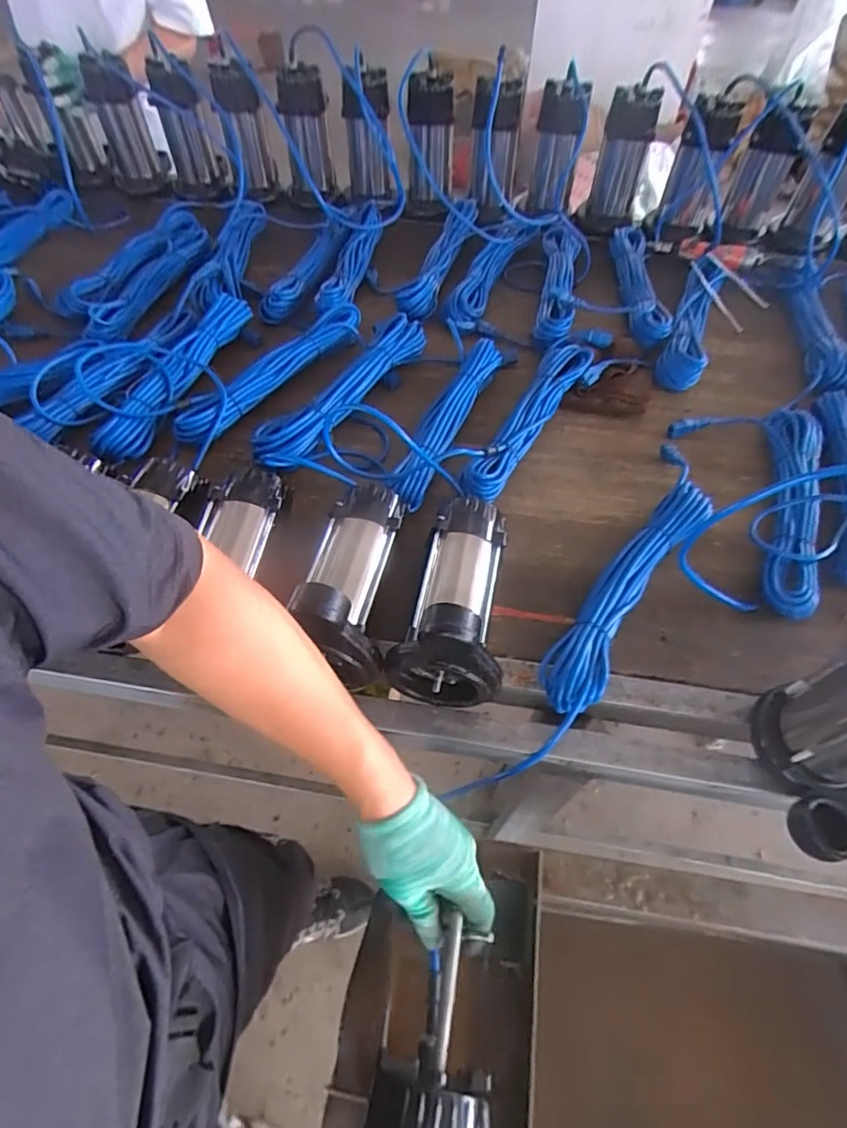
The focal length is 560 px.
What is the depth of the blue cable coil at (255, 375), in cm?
89.2
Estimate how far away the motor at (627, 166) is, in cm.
108.8
